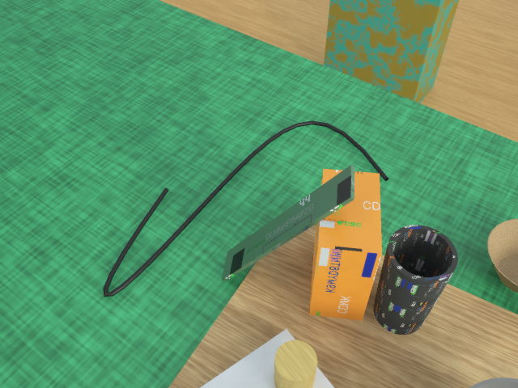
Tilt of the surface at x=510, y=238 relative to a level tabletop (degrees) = 60
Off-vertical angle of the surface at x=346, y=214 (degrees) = 90
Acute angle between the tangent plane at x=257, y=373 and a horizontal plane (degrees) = 0
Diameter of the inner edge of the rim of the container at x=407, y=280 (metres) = 0.057
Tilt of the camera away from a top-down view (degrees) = 41
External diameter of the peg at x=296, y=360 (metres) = 0.040
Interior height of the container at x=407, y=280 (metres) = 0.113
